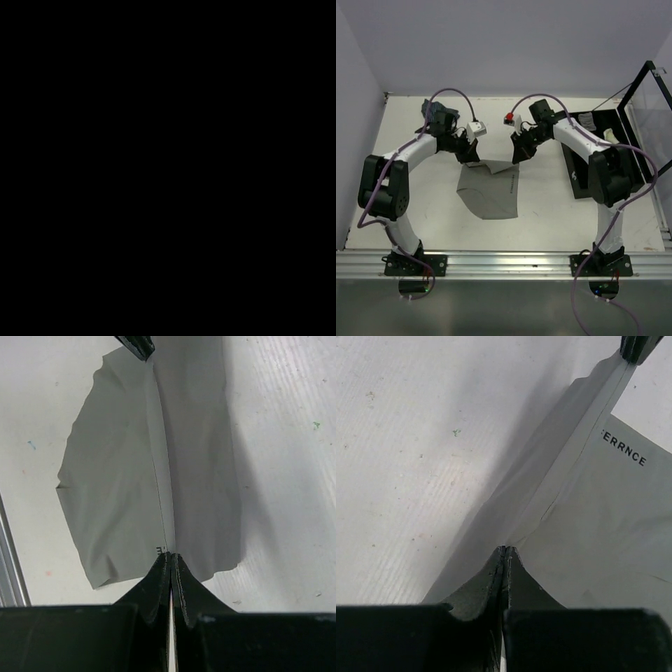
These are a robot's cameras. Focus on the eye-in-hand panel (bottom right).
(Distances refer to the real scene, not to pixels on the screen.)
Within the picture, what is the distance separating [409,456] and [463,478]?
0.044m

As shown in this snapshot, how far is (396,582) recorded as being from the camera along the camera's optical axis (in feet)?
0.682

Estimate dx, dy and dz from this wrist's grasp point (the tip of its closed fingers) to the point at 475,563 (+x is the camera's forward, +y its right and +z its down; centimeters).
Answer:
(6.8, -2.4, 2.1)

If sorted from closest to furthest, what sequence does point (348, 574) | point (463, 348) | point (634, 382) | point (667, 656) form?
point (667, 656)
point (348, 574)
point (463, 348)
point (634, 382)

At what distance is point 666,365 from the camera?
253 mm

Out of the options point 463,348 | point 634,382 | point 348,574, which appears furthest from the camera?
point 634,382

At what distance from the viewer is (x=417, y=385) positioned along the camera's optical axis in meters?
0.218

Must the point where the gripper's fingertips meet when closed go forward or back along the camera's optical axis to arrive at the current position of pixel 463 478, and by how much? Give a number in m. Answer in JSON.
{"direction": "forward", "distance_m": 0.071}

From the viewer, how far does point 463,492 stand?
0.218m

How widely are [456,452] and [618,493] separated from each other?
0.145 m

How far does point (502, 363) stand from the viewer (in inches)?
9.00

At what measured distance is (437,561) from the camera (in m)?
0.213

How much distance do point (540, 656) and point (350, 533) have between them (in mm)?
210

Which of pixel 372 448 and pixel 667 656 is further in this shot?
pixel 372 448

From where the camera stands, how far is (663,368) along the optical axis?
0.252 meters

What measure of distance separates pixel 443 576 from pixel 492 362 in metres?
0.178

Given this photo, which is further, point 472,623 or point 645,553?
point 645,553

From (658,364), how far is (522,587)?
0.886ft

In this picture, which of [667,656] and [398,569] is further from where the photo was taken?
[398,569]

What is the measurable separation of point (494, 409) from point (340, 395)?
4.53 inches

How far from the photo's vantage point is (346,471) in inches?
8.16

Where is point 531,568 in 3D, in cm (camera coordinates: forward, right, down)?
(22.3, 2.3, 5.3)

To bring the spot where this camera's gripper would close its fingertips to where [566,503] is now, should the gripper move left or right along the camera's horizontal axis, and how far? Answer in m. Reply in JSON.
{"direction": "right", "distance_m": 0.052}

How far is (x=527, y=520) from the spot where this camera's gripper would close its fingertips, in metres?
0.021

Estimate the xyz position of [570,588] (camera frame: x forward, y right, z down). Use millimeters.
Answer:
(227, 57, 71)

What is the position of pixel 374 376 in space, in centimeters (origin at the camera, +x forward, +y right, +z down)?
(21.4, -9.8, -9.7)

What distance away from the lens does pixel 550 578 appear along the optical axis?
0.224 meters
